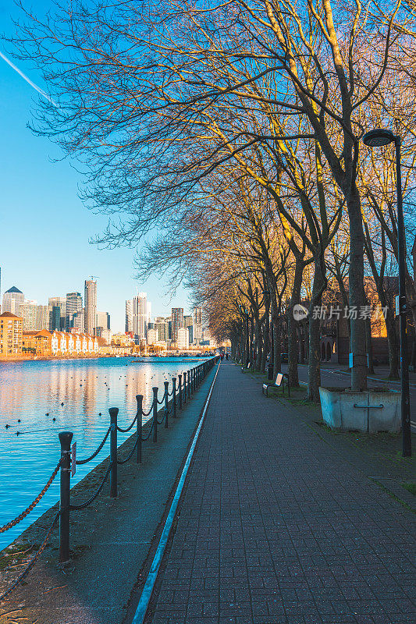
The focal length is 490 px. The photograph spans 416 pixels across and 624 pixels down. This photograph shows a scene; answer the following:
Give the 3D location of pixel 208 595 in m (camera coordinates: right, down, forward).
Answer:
(0.01, 2.31, 4.00)

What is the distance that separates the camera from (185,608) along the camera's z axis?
381 centimetres

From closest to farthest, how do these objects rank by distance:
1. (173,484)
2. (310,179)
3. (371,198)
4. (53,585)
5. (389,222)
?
1. (53,585)
2. (173,484)
3. (310,179)
4. (371,198)
5. (389,222)

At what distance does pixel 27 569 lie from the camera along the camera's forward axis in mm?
4230

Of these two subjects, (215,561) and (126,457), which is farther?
(126,457)

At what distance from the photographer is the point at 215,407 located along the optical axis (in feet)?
60.6

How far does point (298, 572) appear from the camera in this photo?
4402 mm

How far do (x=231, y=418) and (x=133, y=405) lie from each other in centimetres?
1268

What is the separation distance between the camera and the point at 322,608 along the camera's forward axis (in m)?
3.78

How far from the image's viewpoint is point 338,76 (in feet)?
38.3

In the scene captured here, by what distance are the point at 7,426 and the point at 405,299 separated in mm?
16346

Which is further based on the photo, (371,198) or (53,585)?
(371,198)

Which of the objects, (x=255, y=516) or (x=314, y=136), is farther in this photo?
(x=314, y=136)

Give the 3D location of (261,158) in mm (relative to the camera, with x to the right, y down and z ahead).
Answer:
(1904, -5503, 17641)

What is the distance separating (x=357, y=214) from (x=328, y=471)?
7.07 metres

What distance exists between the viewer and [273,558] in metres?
4.71

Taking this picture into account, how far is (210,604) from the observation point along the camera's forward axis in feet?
12.6

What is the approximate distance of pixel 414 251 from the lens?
3162 cm

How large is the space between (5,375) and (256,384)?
5587 centimetres

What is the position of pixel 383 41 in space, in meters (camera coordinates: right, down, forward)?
(4.86, -7.49, 13.61)

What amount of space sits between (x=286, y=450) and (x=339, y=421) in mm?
2482

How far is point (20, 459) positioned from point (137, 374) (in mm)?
58134

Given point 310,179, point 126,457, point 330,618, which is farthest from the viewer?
point 310,179
